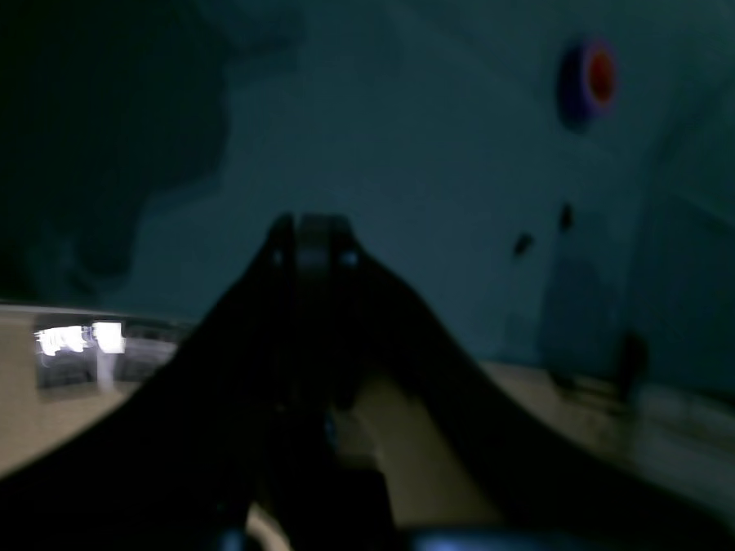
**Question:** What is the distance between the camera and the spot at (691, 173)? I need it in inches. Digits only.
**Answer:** 19.1

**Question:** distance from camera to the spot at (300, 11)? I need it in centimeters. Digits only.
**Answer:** 19.4

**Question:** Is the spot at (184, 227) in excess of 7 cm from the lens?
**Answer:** yes

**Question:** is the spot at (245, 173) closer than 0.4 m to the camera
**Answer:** yes

